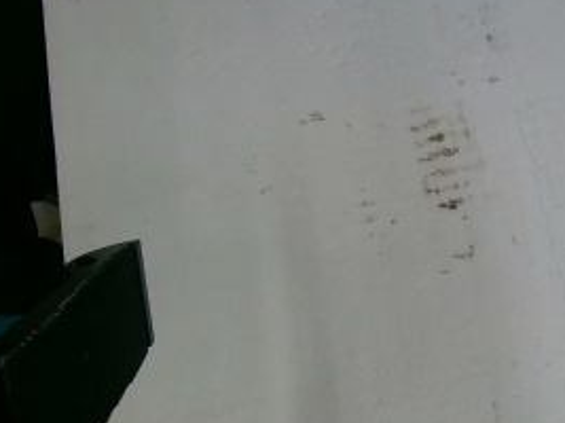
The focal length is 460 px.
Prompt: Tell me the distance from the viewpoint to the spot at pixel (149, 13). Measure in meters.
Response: Its depth is about 0.313m.

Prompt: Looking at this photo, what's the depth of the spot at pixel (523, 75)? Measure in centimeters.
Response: The depth is 31.0cm.

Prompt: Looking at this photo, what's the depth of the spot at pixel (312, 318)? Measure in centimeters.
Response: It's roughly 27.3cm from the lens.

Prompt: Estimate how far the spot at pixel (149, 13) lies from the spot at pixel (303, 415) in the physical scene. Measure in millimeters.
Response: approx 272mm

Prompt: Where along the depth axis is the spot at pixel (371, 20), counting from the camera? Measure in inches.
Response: 12.4in.

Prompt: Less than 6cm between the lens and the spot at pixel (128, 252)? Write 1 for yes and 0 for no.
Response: 0

